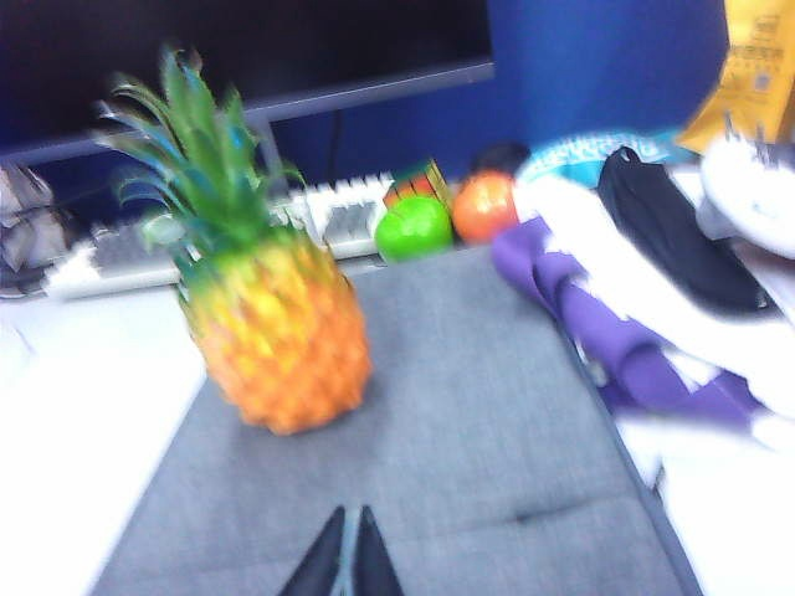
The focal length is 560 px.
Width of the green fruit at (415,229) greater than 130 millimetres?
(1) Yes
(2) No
2
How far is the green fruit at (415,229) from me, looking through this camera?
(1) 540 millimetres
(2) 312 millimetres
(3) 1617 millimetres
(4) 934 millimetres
1
